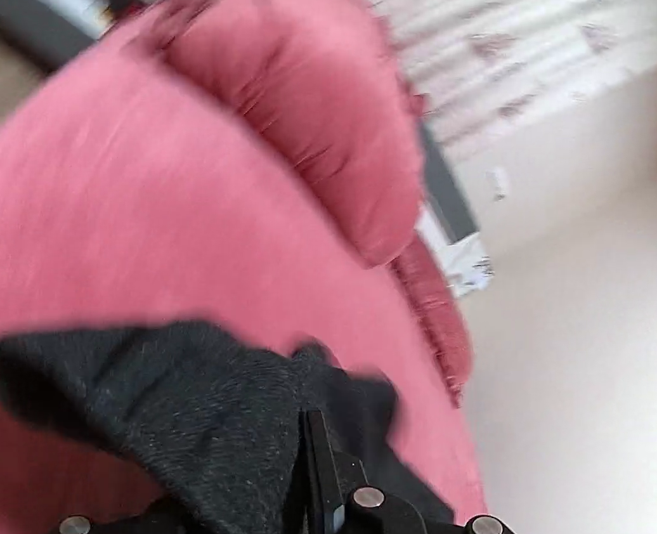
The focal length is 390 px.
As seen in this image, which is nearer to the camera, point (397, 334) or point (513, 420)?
point (397, 334)

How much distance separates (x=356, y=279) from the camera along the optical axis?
0.97m

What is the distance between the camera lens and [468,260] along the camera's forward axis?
2.46 m

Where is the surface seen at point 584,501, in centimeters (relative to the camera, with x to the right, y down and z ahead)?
(145.6, 118.8, 151.5)

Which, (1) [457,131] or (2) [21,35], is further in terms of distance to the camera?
(1) [457,131]

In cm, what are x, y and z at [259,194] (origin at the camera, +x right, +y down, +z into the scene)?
(-12.2, -13.3, 69.8)

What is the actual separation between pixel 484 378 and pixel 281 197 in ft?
6.69

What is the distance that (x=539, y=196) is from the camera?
2.31 m

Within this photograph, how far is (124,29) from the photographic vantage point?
61.5 cm

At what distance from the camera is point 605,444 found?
1634 millimetres

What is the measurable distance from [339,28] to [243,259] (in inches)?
26.23

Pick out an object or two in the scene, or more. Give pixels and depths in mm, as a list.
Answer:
- bed cover [92,229]: 323 mm

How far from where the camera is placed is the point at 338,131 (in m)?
0.84

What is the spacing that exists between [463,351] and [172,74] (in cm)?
135.7

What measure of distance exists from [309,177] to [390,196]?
24.1cm

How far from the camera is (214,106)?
28.86 inches

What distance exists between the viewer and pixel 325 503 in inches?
2.98

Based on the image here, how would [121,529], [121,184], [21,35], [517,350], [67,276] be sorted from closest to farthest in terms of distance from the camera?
[121,529] < [67,276] < [121,184] < [21,35] < [517,350]
